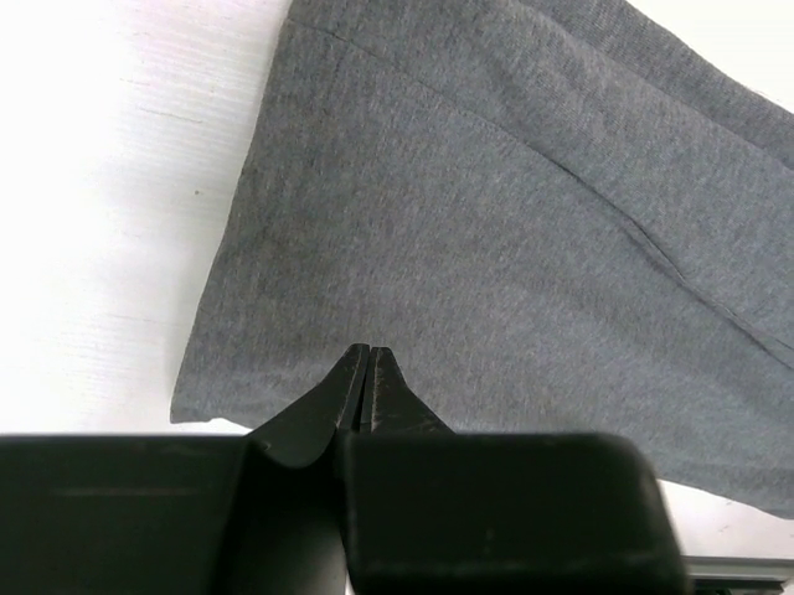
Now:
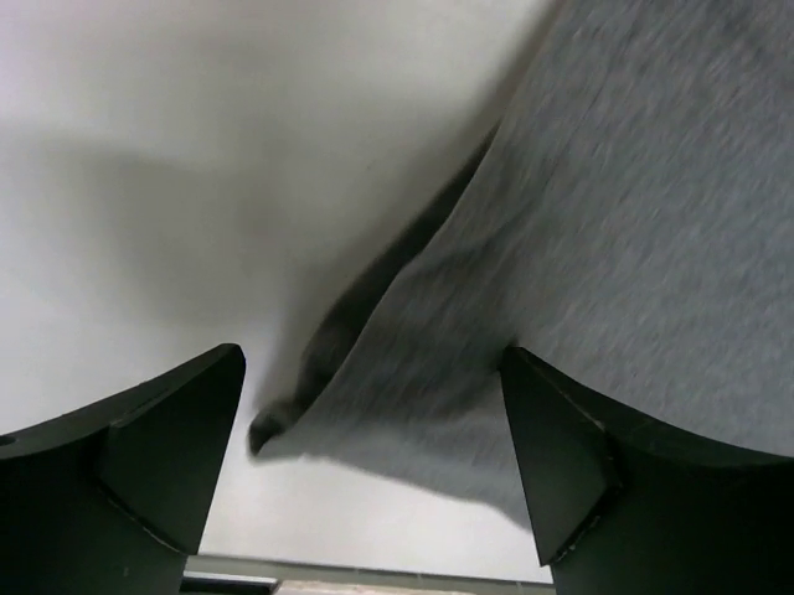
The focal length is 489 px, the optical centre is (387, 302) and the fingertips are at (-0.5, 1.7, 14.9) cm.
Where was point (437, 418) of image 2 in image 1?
[277, 365]
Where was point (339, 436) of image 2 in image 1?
[213, 383]
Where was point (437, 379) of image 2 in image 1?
[265, 331]
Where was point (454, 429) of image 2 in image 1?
[296, 373]
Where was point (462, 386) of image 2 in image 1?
[284, 338]
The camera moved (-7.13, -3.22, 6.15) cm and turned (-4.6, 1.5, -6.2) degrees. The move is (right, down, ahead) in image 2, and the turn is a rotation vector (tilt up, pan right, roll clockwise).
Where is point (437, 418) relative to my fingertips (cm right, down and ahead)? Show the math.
Same point in image 1: (277, 365)
Lens distortion: small
Without the rotation = (277, 365) rotated by (4.6, -1.5, 6.2) degrees = (260, 313)
Shift in x = 260 - 437 = -177 px
Pixels from centre = 260 - 387 = -127 px
Depth = (focal length · move right - pixels from centre · move ahead) / shift = (489 · (-7.13) - (-127) · 6.15) / (-177) = (-3486.57 - (-781.05)) / (-177) = -2705.52 / (-177) = 15.3 cm
Right of the camera = (x - centre x) · depth / focal length = (437 - 387) · 15.3 / 489 = 1.6 cm
Down from the camera = (y - centre y) · depth / focal length = (418 - 302) · 15.3 / 489 = 3.6 cm
Offset = (right, down, depth) - fingertips = (1.6, 3.6, 15.3) - (-0.5, 1.7, 14.9) = (2.1, 1.9, 0.4) cm
Between the fingers? maybe
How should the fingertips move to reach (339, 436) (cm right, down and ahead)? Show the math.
Same point in image 1: (213, 383)
Lens distortion: small
Without the rotation = (213, 383) rotated by (4.6, -1.5, 6.2) degrees = (194, 324)
Shift in x = 194 - 339 = -145 px
Pixels from centre = 194 - 387 = -193 px
Depth = (focal length · move right - pixels from centre · move ahead) / shift = (489 · (-7.13) - (-193) · 6.15) / (-145) = (-3486.57 - (-1186.95)) / (-145) = -2299.62 / (-145) = 15.9 cm
Right of the camera = (x - centre x) · depth / focal length = (339 - 387) · 15.9 / 489 = -1.6 cm
Down from the camera = (y - centre y) · depth / focal length = (436 - 302) · 15.9 / 489 = 4.4 cm
Offset = (right, down, depth) - fingertips = (-1.6, 4.4, 15.9) - (-0.5, 1.7, 14.9) = (-1.1, 2.7, 1.0) cm
Between the fingers? no
